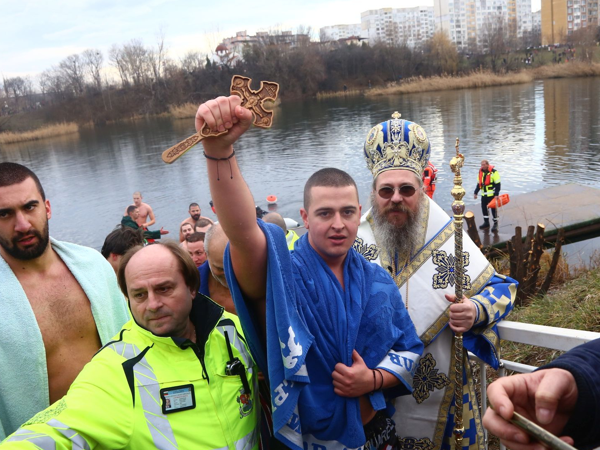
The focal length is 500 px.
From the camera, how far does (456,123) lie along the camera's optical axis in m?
30.5

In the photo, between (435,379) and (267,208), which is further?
(267,208)

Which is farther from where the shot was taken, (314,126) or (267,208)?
(314,126)

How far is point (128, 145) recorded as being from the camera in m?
39.6

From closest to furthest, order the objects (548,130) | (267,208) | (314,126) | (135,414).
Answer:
(135,414), (267,208), (548,130), (314,126)

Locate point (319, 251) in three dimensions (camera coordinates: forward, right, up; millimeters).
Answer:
(2146, 85, -112)

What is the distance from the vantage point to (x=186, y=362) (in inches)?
73.6

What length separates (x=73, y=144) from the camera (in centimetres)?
4399

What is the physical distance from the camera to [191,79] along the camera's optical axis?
6253 centimetres

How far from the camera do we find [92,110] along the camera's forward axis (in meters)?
64.6

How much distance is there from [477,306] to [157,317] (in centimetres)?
147

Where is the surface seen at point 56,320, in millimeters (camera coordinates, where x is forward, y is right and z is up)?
(2663, -1244, -491)

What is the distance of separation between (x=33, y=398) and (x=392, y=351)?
1696mm

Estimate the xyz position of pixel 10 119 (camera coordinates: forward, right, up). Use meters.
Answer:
(59.48, -32.86, 11.98)

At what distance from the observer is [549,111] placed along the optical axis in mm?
30796

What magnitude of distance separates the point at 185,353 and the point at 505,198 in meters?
11.5

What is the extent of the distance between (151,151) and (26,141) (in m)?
21.6

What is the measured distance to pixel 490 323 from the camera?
7.99 feet

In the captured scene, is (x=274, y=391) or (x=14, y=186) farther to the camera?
(x=14, y=186)

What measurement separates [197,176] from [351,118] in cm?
1843

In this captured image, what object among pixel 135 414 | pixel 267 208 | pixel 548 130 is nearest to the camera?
pixel 135 414

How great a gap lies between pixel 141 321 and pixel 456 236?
1.49 m

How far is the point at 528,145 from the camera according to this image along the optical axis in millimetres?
23008
